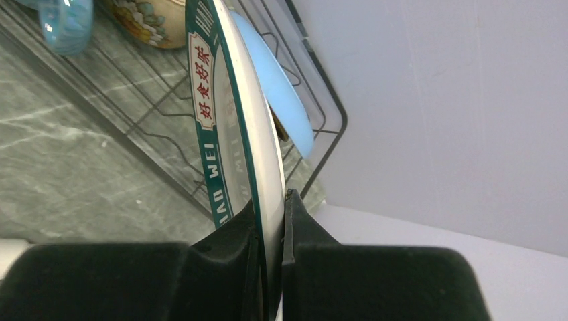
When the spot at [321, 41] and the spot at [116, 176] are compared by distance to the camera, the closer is the spot at [116, 176].
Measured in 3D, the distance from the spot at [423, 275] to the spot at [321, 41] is 397 mm.
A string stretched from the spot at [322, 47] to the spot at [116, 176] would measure 303 mm.
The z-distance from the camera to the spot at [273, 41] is 411 mm.
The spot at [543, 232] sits 379 mm from the camera.
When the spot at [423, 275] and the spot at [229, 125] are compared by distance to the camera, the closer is the spot at [423, 275].
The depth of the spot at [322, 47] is 394 mm.
